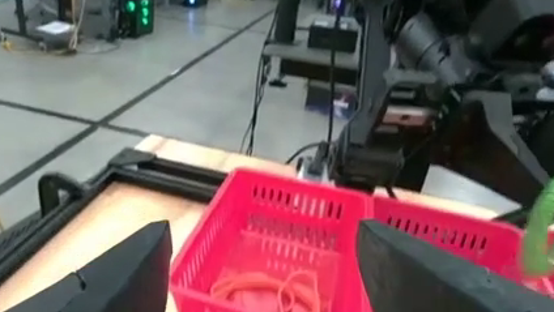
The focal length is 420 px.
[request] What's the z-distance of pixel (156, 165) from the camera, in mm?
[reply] approx. 672 millimetres
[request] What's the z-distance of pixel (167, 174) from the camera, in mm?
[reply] approx. 666 millimetres
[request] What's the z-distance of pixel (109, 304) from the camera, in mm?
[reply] approx. 62 millimetres
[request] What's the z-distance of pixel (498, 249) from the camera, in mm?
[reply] approx. 334 millimetres
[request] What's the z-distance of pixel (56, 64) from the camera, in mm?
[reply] approx. 3484 millimetres
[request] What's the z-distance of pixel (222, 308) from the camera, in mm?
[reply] approx. 222 millimetres
